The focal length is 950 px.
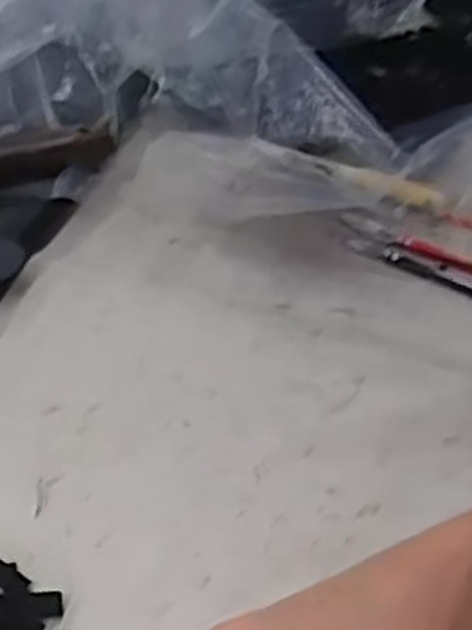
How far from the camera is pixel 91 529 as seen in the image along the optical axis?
1.313 feet

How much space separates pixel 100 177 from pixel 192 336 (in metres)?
0.125

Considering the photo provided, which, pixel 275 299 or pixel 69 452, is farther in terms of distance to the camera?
pixel 275 299

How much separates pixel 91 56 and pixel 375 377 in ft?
0.911

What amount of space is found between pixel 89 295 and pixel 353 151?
0.181m

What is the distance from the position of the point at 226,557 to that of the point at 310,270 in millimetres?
192

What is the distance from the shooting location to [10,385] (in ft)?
1.498

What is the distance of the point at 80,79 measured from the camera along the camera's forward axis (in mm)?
584

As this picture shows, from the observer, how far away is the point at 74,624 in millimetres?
368

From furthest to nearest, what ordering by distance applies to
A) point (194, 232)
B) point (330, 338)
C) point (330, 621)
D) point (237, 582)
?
point (194, 232) > point (330, 338) > point (237, 582) > point (330, 621)

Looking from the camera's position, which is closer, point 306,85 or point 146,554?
point 146,554

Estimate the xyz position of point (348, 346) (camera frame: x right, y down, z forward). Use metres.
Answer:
(0.056, 0.016, 0.474)

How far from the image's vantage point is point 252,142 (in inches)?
22.73

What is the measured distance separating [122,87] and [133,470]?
24.5cm

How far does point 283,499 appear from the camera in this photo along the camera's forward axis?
408mm

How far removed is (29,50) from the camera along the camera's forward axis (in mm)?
576

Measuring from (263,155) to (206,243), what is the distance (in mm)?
69

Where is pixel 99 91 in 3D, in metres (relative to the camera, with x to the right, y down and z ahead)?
(-0.081, -0.129, 0.584)

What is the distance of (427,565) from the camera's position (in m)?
0.294

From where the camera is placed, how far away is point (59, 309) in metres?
0.493

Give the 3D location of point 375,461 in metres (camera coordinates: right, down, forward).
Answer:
(0.063, 0.067, 0.425)

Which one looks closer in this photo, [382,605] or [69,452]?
[382,605]

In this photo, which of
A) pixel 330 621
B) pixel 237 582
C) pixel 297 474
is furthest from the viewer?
pixel 297 474
